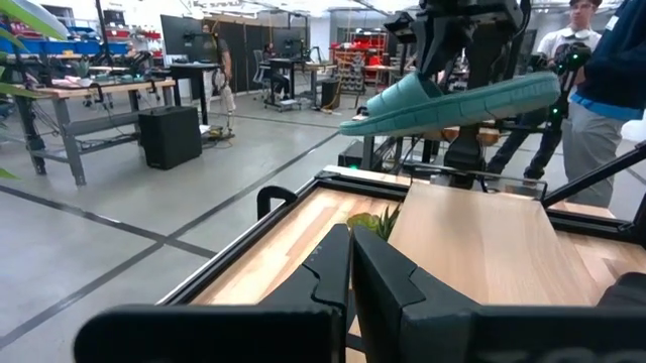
closer: the spot at pixel (63, 177) or the person near (596, 91) ... the person near (596, 91)
farther item, the spot at pixel (315, 204) vs the spot at pixel (179, 68) ... the spot at pixel (179, 68)
closer one (the spot at pixel (98, 249), the spot at pixel (347, 40)) ... the spot at pixel (98, 249)
real distance the spot at pixel (63, 177) to the person near (596, 91) ... 4.3m
the spot at pixel (347, 40)–the spot at pixel (270, 129) distance ... 2.1m
depth to the spot at pixel (273, 21) ... 5.7m
